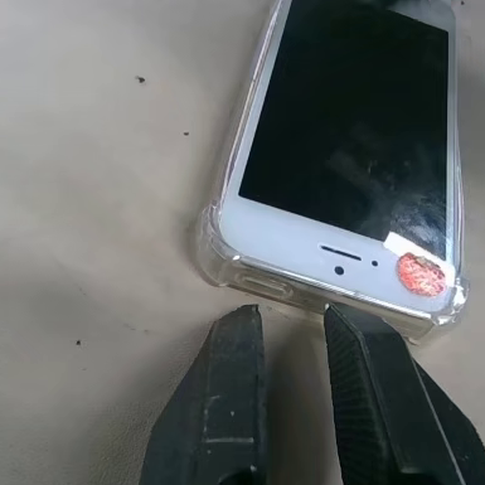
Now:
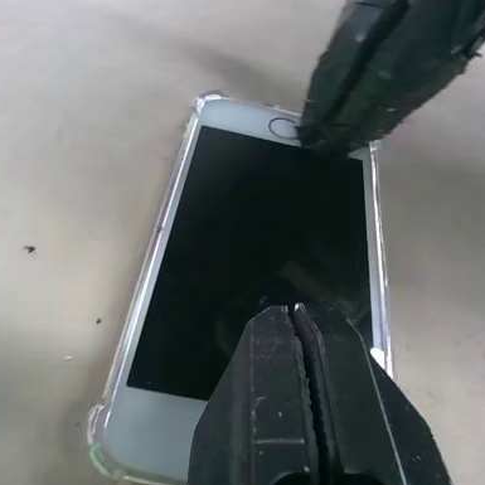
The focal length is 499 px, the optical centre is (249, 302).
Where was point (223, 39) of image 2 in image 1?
out of view
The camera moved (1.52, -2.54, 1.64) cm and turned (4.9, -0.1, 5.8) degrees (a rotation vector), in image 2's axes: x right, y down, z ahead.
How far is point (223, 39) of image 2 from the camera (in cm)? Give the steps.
In image 1: out of view, so can't triangulate
Depth: about 18.0 cm
